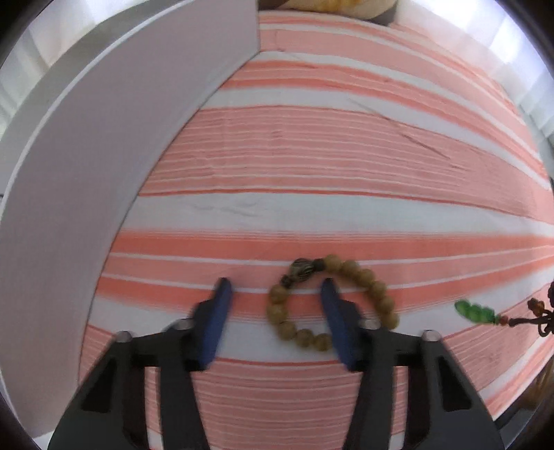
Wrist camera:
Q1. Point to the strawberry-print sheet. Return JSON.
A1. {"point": null}

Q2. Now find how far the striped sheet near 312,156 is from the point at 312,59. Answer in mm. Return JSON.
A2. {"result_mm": 144}

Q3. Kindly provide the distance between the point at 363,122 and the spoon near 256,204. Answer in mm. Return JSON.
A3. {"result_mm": null}

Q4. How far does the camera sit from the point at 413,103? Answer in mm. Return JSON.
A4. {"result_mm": 166}

